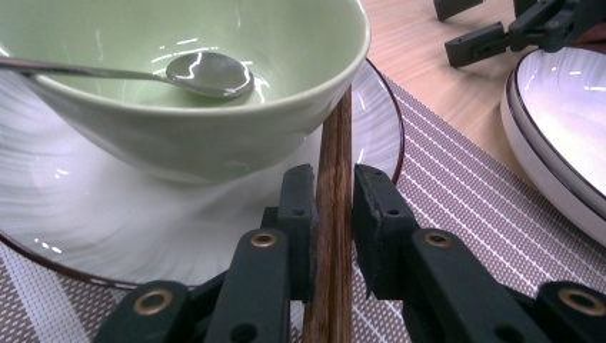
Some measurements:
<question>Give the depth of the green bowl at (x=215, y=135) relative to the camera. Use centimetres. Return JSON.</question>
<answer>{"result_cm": 8.3}</answer>
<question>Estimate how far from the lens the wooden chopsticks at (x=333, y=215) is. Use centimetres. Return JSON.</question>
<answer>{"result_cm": 8.9}</answer>
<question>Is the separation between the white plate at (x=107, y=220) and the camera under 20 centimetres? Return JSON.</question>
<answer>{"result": true}</answer>
